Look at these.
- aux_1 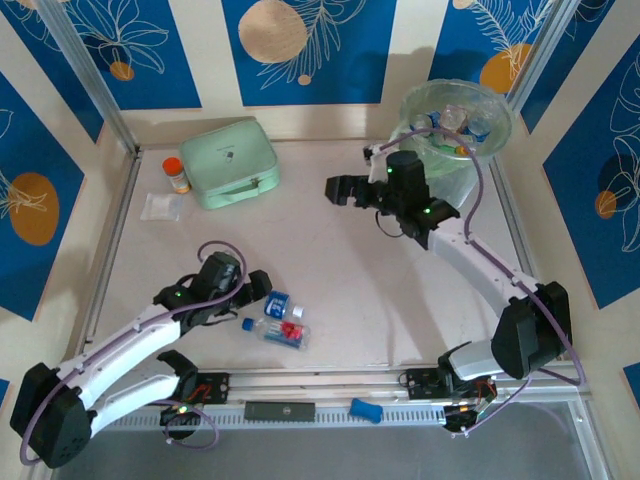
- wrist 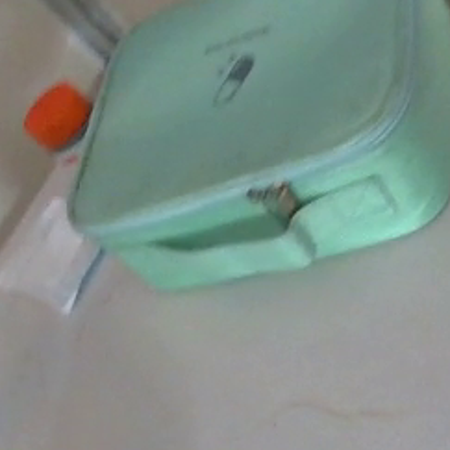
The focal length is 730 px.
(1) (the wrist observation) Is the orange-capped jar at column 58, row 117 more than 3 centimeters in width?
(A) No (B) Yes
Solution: B
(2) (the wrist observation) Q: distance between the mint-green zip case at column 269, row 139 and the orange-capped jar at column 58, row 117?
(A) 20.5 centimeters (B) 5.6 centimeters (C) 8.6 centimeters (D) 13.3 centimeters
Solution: A
